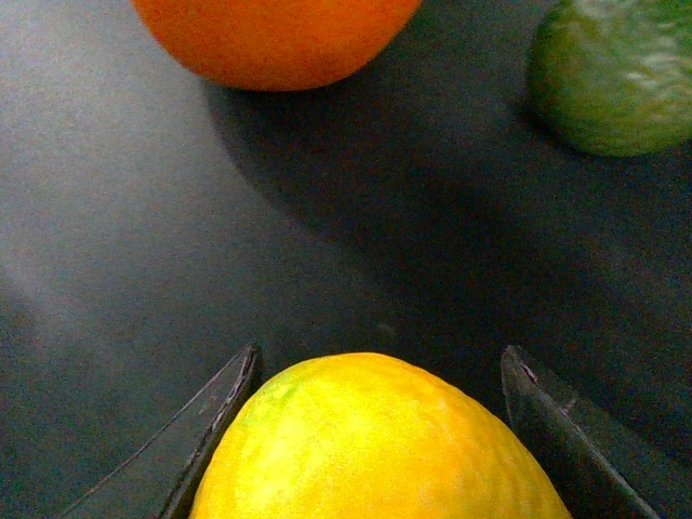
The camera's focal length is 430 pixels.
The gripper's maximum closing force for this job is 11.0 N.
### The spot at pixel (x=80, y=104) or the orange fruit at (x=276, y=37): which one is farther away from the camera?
the spot at pixel (x=80, y=104)

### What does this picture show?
A close-up view shows a yellow rounded object between two dark gripper fingers, with an orange object and a green object further away on a dark surface.

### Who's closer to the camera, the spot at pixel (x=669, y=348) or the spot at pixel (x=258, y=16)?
the spot at pixel (x=258, y=16)

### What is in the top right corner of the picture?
It is a rounded green object that looks like a fruit or vegetable.

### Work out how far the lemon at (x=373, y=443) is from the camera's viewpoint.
~0.060 meters

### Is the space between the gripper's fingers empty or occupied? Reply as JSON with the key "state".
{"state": "occupied"}

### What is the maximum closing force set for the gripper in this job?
The maximum closing force is 11.0 N.

